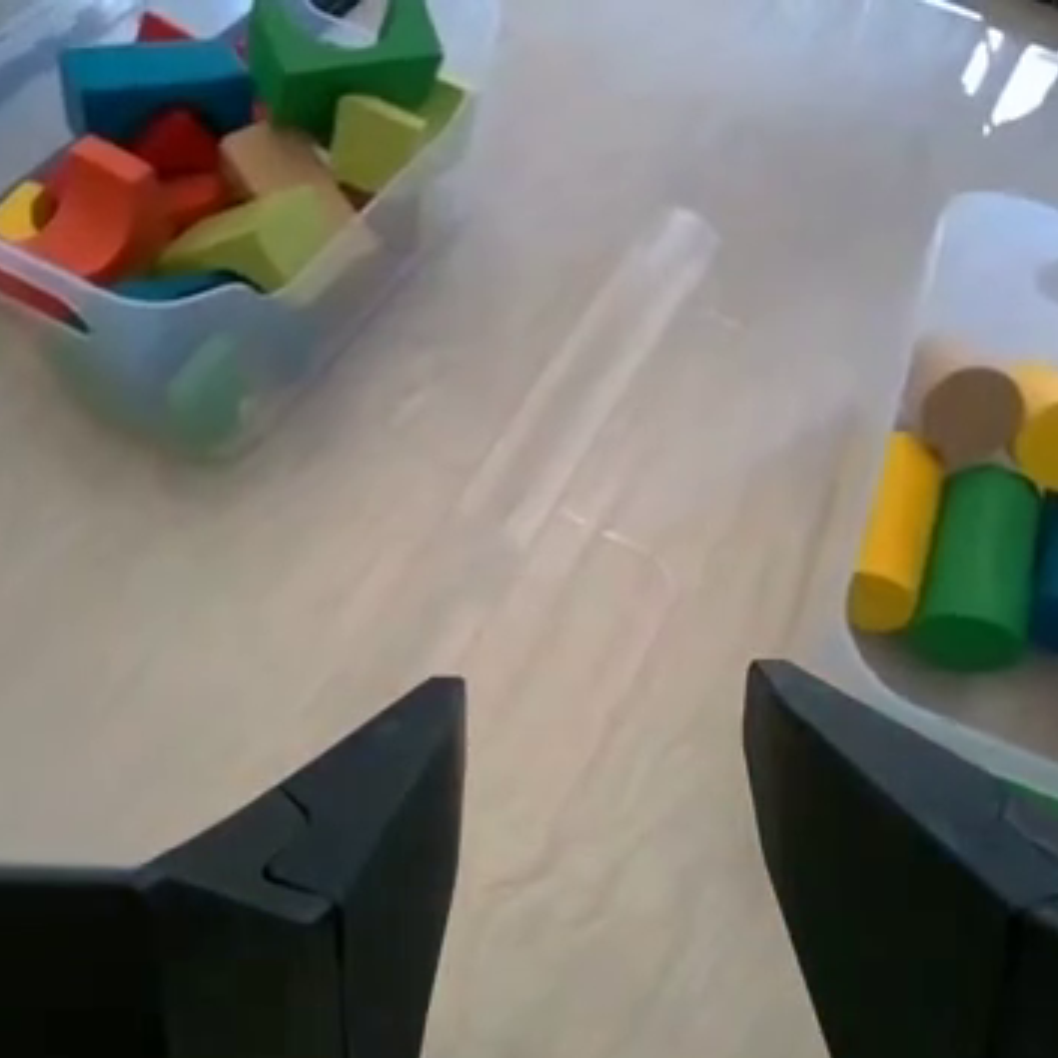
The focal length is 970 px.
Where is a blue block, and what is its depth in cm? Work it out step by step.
Pixel: (127, 79)
Opposite edges: (65, 97), (253, 85)
Size in the image = √((253 - 65)² + (97 - 85)²) = 188 px
True size ≈ 6.3 cm
Depth = focal length · true size / size in the image = 970 · 6.3 / 188 = 32.5 cm
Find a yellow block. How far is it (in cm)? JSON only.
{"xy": [885, 585], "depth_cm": 28.7}
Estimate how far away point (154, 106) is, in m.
0.33
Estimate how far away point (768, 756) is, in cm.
9.9
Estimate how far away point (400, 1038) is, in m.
0.07
